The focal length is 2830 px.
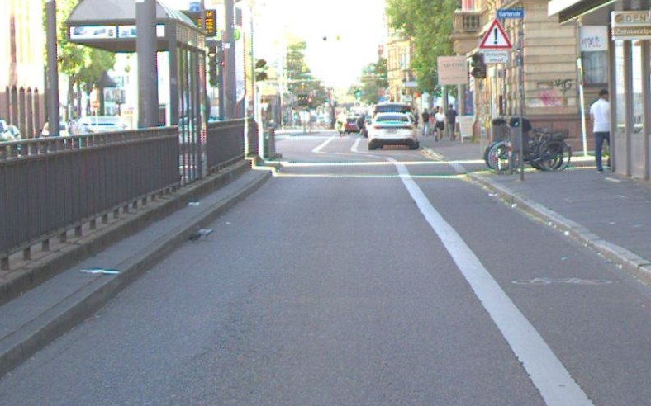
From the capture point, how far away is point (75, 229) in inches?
984

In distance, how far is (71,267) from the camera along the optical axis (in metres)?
22.8

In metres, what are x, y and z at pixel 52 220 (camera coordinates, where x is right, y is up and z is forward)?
(-2.20, -0.14, 22.83)

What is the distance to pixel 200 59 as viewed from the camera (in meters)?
42.4

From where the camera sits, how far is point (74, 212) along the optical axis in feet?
80.2

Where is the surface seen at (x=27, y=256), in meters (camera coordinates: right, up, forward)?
(-2.24, -0.40, 21.41)

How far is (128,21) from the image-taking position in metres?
42.4

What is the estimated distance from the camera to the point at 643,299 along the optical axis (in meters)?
21.7

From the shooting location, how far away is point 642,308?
20.8 meters

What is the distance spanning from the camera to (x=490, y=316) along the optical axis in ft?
64.8

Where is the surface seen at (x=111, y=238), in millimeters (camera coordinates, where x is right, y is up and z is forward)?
(-1965, -327, 26021)

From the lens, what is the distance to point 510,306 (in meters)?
20.8
